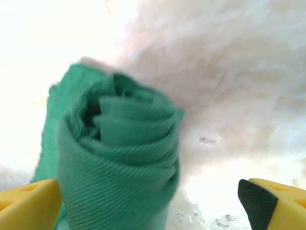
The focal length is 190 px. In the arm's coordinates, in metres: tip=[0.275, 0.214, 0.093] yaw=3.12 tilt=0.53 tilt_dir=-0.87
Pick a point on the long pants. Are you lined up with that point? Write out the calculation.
Long pants: at (119, 143)
Spot straight below the gripper: (163, 178)
Offset right in the picture ≈ -0.023 m
Offset up in the picture ≈ 0.018 m
Picture right, in the arm's axes = (cos(yaw), sin(yaw)) = (cos(3.12), sin(3.12)) = (-1.000, 0.022)
Picture up, in the arm's axes = (-sin(yaw), cos(yaw)) = (-0.022, -1.000)
Move = offset right * picture right + offset up * picture up = -0.023 * (-1.000, 0.022) + 0.018 * (-0.022, -1.000) = (0.023, -0.019) m
Goal = tip + move = (0.275, 0.214) + (0.023, -0.019) = (0.298, 0.195) m
Length of the move = sqrt(0.023^2 + (-0.019)^2) = 0.030 m
Lined up (within 0.02 m)? 0.030 >= 0.02, so no
